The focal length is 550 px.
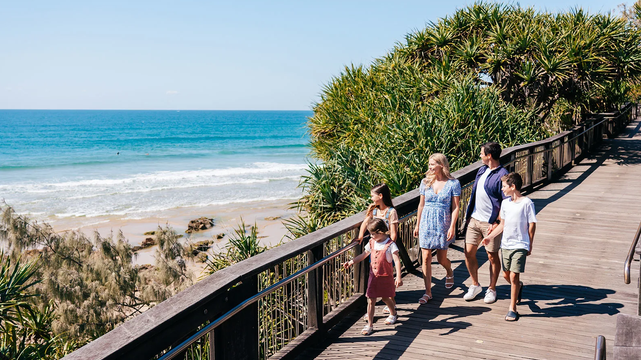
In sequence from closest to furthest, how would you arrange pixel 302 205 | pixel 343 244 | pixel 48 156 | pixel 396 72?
pixel 343 244
pixel 302 205
pixel 396 72
pixel 48 156

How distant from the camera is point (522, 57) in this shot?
17.8 meters

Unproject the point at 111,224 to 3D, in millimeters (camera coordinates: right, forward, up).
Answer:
(-9909, 25595, -2112)

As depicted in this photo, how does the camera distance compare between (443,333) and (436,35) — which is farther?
(436,35)

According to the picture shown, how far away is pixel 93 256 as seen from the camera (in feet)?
34.2

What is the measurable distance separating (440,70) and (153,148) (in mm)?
57420

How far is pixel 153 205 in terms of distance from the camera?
31.2m

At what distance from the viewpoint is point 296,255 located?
415cm

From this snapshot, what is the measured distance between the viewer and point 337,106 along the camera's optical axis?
1938cm

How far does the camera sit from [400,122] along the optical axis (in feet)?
46.6

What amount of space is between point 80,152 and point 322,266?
2575 inches

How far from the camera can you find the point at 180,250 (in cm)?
1174

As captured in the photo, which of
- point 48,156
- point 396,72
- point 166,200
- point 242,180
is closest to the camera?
point 396,72

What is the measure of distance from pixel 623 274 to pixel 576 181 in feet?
24.5

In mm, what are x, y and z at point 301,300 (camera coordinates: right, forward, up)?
(-177, 4923, -1080)

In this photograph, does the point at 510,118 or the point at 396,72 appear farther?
the point at 396,72

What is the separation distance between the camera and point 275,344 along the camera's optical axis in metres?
4.32

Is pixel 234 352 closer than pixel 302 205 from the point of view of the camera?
Yes

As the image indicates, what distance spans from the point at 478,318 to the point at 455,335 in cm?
49

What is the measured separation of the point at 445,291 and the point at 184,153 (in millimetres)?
60908

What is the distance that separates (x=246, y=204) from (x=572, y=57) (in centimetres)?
1883

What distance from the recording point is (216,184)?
38761mm

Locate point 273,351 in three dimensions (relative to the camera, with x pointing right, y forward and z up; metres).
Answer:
(-0.38, 4.43, -1.38)
